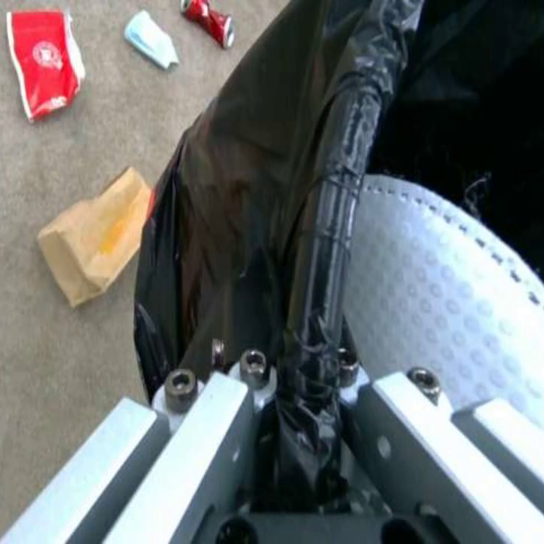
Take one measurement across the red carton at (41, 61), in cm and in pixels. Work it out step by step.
True span ≈ 9.9 cm
Edges: (15, 68), (79, 52)
Apparent span = √((79 − 15)² + (68 − 52)²) = 66 px
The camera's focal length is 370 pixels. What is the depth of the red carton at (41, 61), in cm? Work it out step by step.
Depth = focal length × true span / apparent span = 370 × 9.9 / 66 = 55.5 cm
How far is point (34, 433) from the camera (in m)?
0.442
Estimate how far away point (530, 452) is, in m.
0.068
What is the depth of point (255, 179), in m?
0.107
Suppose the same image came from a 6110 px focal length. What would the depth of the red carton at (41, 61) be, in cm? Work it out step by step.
Depth = focal length × true span / apparent span = 6110 × 9.9 / 66 = 916.5 cm
